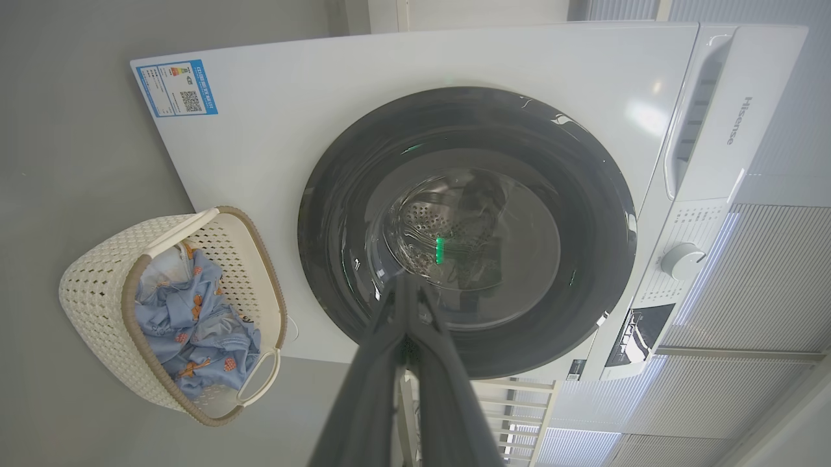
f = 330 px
- In the real world, how wide is the white dial? Use a full sentence.
- To fit around the white dial, the fingers should spread 2.0 inches.
- Now find how far the white dial at pixel (682, 263) is from the basket at pixel (99, 281). Use a full sentence.
- Taking depth into account, the basket at pixel (99, 281) and the white dial at pixel (682, 263) are 28.1 inches apart.
